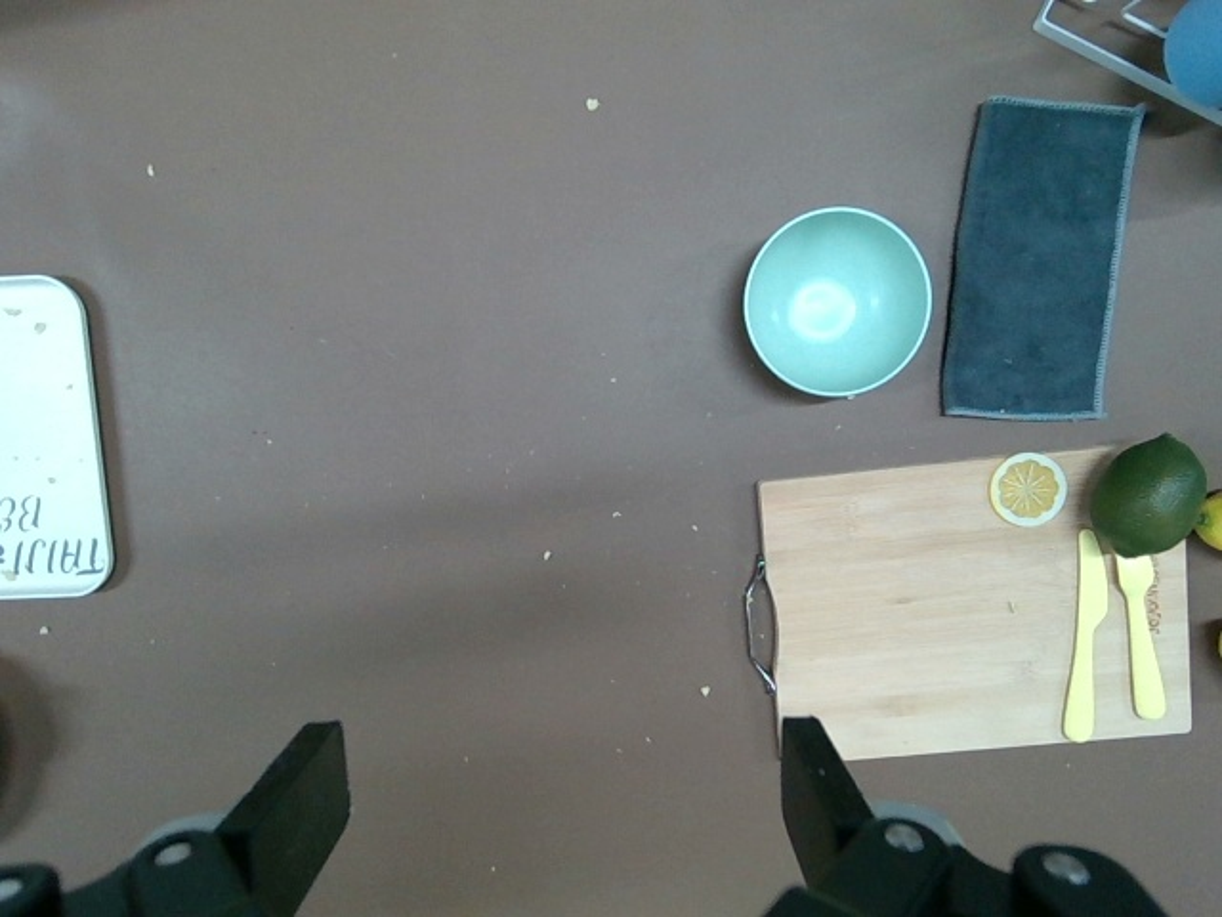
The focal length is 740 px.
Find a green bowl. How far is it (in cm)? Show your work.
Location: (837, 300)
Edges: (838, 209), (838, 396)
Size in pixels = 396 - 209 = 187 px
Physical size ≈ 13.5 cm
Depth = focal length * physical size / size in pixels = 740 * 13.5 / 187 = 53.4 cm
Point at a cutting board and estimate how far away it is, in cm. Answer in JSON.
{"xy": [923, 610], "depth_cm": 58.6}
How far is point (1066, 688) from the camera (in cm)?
58.7
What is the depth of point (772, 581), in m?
0.590
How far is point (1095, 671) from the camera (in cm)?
58.4
